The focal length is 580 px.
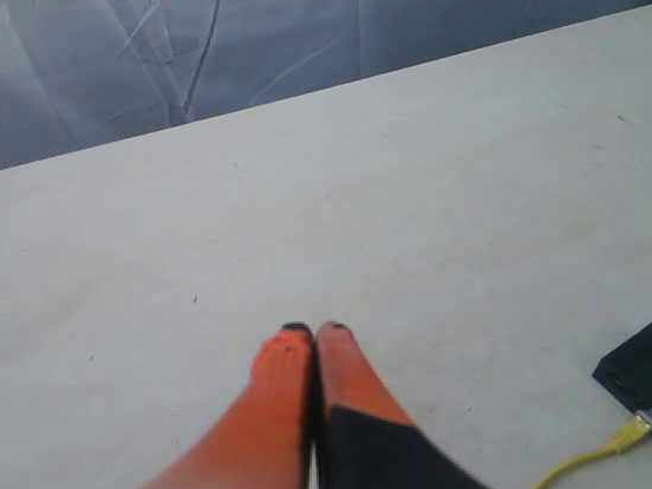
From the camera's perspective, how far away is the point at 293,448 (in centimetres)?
7.5

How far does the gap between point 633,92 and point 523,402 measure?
0.408 meters

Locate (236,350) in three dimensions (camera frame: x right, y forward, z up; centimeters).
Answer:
(-6.6, 43.5, -7.8)

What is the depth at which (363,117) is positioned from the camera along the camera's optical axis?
24.50 inches

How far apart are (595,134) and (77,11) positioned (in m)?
0.575

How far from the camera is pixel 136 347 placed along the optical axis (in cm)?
43.8

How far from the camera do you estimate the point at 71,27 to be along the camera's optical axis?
652mm

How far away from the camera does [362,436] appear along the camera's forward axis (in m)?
0.078

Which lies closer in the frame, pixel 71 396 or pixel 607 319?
pixel 71 396

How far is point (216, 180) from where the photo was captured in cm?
56.1

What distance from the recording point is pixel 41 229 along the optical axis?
20.57 inches

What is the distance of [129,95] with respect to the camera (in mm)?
737

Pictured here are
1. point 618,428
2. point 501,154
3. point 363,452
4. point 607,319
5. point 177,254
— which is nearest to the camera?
point 363,452

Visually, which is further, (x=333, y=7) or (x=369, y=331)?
(x=333, y=7)

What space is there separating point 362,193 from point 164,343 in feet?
0.729

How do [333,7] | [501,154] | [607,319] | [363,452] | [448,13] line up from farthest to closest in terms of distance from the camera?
[448,13]
[333,7]
[501,154]
[607,319]
[363,452]

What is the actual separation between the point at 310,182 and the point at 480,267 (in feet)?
0.581

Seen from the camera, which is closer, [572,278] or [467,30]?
[572,278]

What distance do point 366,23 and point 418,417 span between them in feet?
1.880

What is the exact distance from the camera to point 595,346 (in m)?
0.431

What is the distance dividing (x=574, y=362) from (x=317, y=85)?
0.550 m

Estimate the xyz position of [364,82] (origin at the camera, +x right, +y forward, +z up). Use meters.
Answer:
(0.045, 0.667, 0.189)

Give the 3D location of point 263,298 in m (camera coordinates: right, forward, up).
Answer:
(-0.050, 0.466, -0.043)
